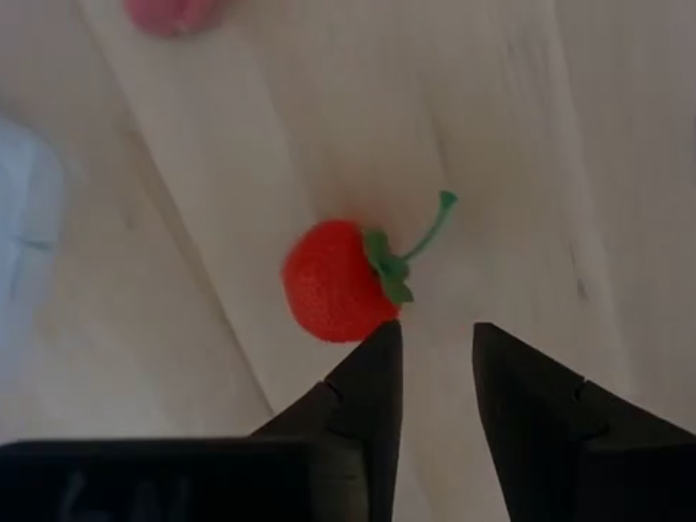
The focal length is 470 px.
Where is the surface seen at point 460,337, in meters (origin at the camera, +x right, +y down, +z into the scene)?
(0.044, 0.030, 0.180)

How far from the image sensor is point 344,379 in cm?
7.6

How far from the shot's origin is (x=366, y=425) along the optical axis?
6.1 centimetres

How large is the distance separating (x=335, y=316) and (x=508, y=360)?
77 millimetres

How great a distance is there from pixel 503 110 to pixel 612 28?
0.141ft

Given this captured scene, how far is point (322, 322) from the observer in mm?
152

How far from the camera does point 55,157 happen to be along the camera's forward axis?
0.573 ft

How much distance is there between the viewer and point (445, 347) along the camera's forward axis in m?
0.181

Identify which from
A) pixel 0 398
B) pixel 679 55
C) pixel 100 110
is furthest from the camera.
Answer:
pixel 0 398

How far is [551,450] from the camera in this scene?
0.206ft

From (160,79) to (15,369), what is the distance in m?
0.131

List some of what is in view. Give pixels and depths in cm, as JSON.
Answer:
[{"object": "strawberry", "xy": [341, 280], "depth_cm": 15.0}, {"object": "thin green stem", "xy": [435, 229], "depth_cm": 16.9}]

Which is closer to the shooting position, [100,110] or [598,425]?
[598,425]

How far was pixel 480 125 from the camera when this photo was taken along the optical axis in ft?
0.518

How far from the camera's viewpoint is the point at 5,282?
0.189 m

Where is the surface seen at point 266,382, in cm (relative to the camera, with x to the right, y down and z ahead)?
(-3.2, 4.9, 19.2)

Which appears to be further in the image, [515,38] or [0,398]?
[0,398]

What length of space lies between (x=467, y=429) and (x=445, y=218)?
9.0 centimetres
